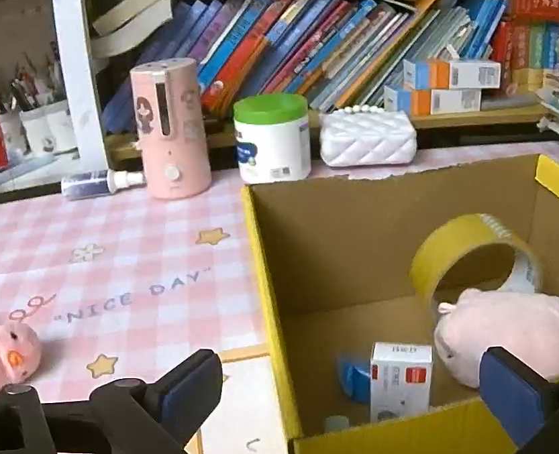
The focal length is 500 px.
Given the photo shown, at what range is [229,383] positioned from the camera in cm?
34.2

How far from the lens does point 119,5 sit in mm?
635

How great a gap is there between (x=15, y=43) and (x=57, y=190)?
0.346 meters

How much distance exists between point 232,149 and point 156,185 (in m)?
0.177

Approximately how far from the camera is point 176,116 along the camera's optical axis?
573mm

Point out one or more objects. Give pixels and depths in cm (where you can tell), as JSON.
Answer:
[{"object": "big pink plush", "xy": [518, 337]}, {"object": "green-lidded tub", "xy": [272, 139], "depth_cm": 58.8}, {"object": "open cardboard box", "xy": [278, 281]}, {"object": "yellow tape roll", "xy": [473, 245]}, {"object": "pink cylinder", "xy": [171, 127], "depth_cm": 57.6}, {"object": "small white carton", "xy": [399, 375], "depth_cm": 23.5}]

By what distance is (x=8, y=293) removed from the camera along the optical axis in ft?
1.525

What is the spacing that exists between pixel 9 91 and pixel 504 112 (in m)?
0.862

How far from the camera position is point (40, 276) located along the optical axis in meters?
0.487

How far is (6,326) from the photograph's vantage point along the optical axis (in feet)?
1.133

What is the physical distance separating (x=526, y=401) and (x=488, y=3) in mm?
794

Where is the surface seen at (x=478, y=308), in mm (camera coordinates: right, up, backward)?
(122, -51, -290)

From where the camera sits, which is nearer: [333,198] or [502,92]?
[333,198]

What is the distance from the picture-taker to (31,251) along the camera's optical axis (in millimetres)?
538

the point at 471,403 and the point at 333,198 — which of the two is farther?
the point at 333,198

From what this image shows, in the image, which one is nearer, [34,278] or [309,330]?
[309,330]

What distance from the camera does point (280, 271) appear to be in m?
0.376

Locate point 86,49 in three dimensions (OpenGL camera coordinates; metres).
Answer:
(-0.259, 0.230, -0.596)
